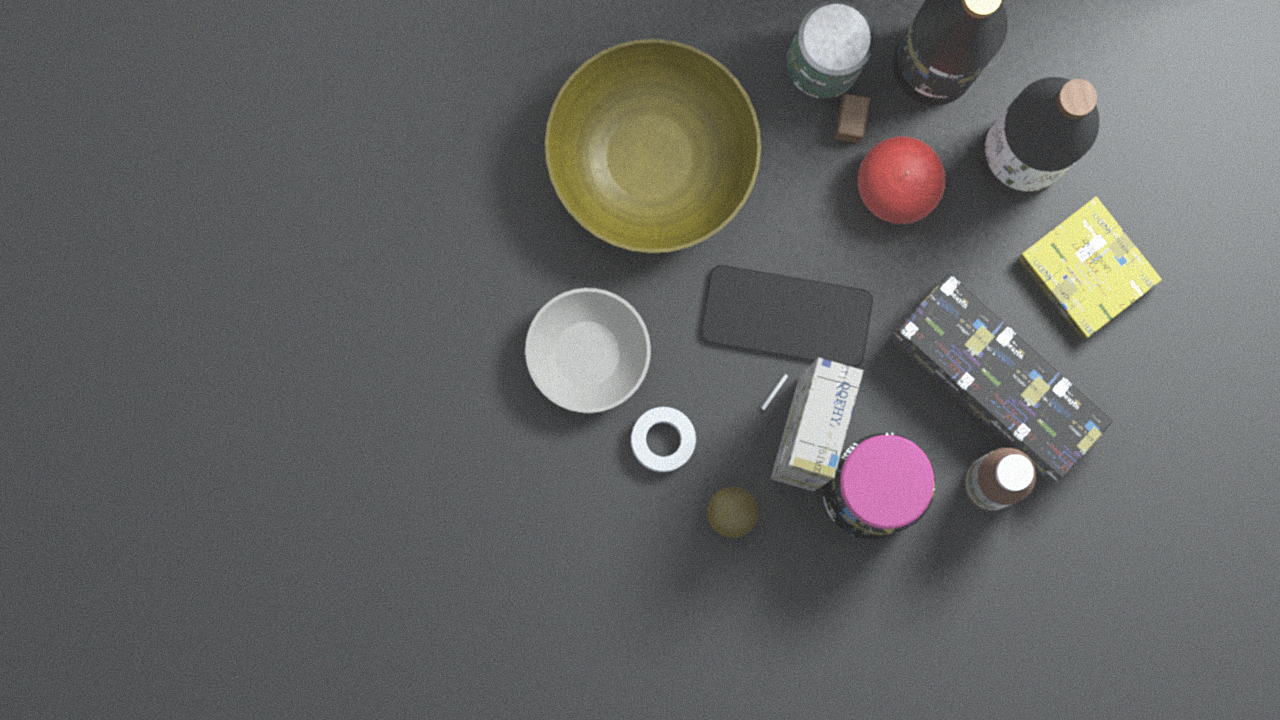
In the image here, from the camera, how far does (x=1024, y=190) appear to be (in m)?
3.106

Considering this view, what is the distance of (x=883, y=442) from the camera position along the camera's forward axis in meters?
2.990

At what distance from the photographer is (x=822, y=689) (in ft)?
10.154

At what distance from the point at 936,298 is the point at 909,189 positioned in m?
0.099

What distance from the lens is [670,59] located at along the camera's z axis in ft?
10.195

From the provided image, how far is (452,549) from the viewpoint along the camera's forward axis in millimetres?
3092

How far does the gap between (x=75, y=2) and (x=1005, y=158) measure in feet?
2.750

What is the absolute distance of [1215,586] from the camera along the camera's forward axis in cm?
312.1

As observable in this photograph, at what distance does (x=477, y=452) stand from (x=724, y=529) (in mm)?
230

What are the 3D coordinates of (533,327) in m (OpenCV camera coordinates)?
(-0.094, -0.029, 3.080)

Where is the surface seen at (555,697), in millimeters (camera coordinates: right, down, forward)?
(-74, 297, 3083)

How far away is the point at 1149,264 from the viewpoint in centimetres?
311.8

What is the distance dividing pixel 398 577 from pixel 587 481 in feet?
0.614

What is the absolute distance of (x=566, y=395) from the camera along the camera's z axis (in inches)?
121.79
